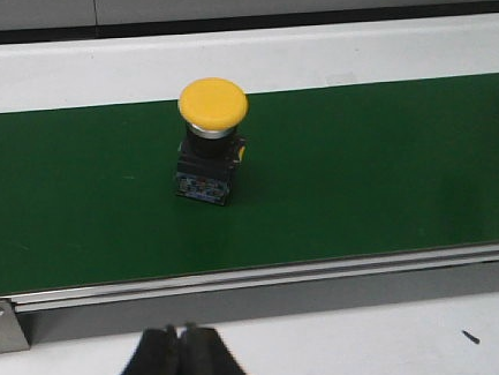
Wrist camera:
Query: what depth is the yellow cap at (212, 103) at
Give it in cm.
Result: 30.2 centimetres
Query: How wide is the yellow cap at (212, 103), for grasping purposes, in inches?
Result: 1.4 inches
